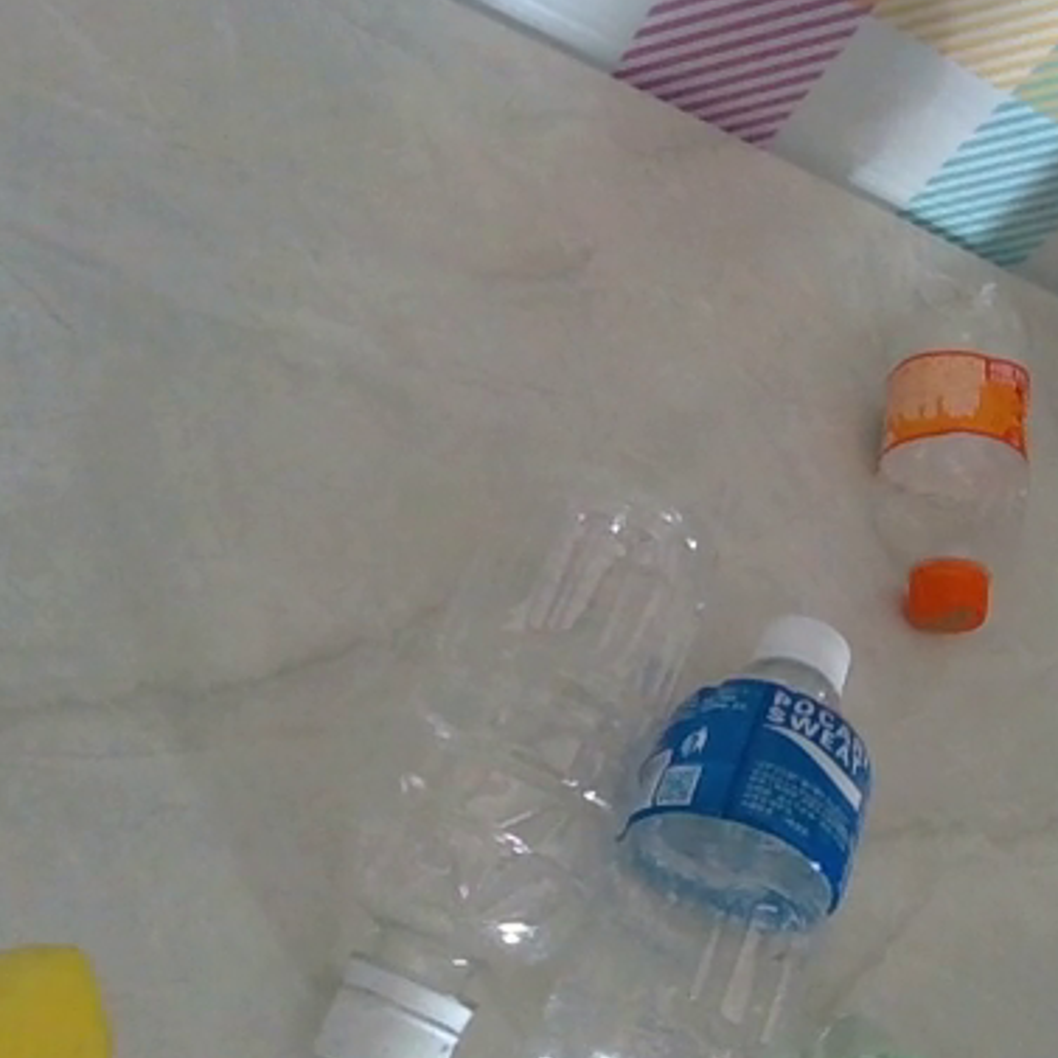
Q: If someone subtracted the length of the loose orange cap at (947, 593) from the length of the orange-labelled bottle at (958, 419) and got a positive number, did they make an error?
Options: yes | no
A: no
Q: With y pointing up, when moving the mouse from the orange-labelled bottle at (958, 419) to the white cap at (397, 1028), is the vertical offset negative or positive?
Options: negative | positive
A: negative
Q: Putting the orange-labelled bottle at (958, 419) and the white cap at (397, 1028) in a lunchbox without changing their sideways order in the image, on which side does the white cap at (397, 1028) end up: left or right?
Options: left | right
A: left
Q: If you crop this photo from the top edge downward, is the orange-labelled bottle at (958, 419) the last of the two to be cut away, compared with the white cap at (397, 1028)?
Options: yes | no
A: no
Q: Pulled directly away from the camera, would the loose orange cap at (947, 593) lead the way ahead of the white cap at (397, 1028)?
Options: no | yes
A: yes
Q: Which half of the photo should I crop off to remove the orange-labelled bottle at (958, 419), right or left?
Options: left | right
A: right
